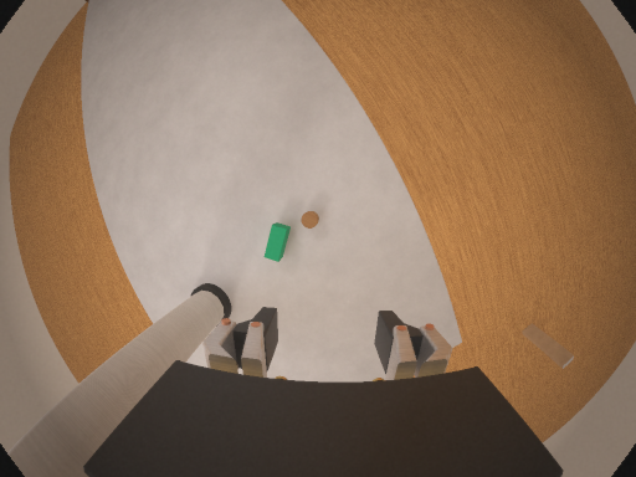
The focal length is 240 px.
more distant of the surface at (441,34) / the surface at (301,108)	The surface at (441,34)
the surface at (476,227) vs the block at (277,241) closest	The block at (277,241)
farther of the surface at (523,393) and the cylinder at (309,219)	The surface at (523,393)
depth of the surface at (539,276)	101.9 cm
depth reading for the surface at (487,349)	112.4 cm
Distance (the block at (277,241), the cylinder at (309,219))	6.2 cm
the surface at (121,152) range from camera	39.9 cm
